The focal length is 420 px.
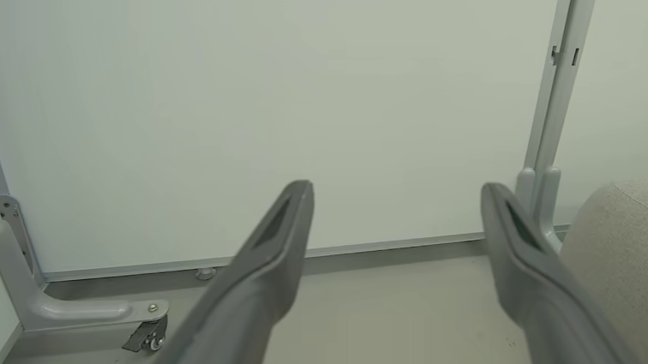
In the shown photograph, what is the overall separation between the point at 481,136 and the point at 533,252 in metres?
0.796

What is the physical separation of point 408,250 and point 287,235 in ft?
3.084

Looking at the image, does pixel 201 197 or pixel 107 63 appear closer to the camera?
pixel 107 63

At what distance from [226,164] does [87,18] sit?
0.973ft

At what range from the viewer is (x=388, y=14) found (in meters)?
0.693

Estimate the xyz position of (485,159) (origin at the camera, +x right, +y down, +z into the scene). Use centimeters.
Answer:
(33.6, -4.7, 83.9)

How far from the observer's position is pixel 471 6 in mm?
702

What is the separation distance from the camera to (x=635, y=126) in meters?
0.849

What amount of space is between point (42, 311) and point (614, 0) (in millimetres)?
1125

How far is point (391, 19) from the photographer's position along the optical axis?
69.7 cm

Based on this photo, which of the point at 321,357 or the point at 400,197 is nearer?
the point at 321,357

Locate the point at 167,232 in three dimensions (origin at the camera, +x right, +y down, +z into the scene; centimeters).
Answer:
(-28.1, 9.2, 81.2)

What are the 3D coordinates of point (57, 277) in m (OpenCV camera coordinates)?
(-0.479, 0.173, 0.821)

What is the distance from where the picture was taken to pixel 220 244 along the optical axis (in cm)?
84.0

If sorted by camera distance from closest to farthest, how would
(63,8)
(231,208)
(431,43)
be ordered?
(63,8), (431,43), (231,208)

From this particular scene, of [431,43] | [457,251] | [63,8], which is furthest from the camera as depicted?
[457,251]

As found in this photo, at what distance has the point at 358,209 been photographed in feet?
2.785

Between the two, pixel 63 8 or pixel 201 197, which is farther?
pixel 201 197

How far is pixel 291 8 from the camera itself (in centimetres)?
67.1

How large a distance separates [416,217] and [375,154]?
0.180 meters

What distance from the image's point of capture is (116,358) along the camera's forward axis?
739 millimetres

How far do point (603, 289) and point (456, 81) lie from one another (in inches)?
16.92

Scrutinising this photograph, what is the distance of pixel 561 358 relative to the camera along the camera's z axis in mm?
60
